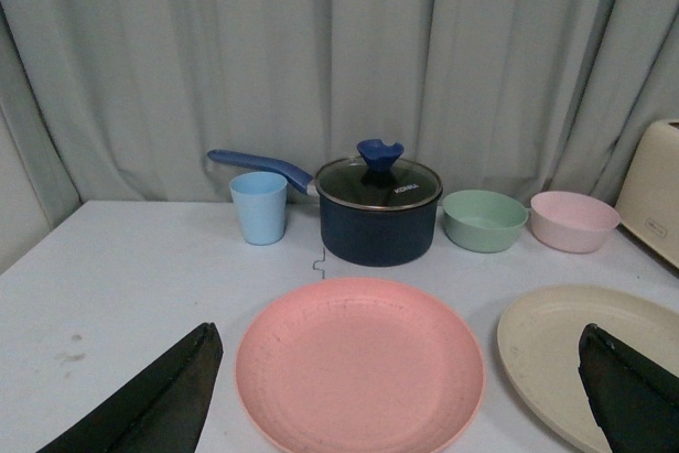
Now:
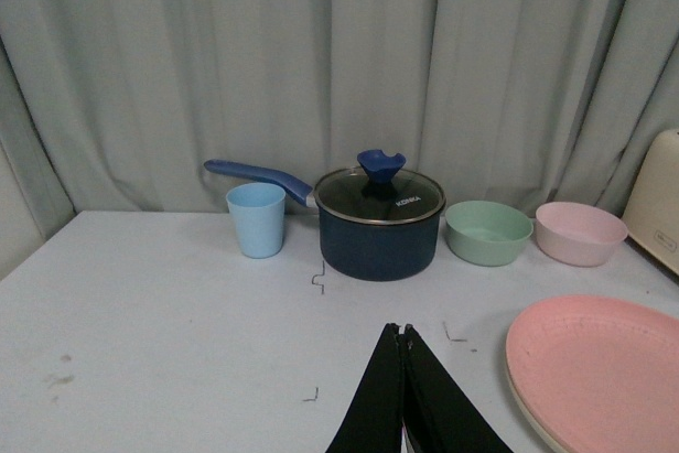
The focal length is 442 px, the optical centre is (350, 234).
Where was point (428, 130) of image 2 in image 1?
[426, 121]
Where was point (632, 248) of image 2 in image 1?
[623, 235]
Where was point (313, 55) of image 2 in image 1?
[314, 47]
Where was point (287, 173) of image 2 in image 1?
[288, 162]
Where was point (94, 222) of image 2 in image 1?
[100, 211]
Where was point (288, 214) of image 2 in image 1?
[289, 203]
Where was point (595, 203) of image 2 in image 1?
[589, 192]
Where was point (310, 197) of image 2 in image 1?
[311, 186]
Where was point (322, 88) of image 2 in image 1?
[323, 80]
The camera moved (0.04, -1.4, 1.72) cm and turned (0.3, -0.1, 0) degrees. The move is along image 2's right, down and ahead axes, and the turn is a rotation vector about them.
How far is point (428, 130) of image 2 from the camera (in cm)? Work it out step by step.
Same point in image 1: (426, 121)
Lens distortion: small
Corrected for the turn = (426, 121) rotated by (-0.3, 0.1, 0) degrees = (427, 123)
Disparity in y = 123 − 130 = -7 px, too small to triangulate
Estimated depth ≈ 60.1 cm
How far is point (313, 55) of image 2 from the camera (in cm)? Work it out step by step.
Same point in image 1: (314, 47)
Lens distortion: small
Corrected for the turn = (314, 47) rotated by (-0.3, 0.1, 0) degrees = (315, 50)
Disparity in y = 50 − 55 = -5 px, too small to triangulate
Estimated depth ≈ 54.9 cm
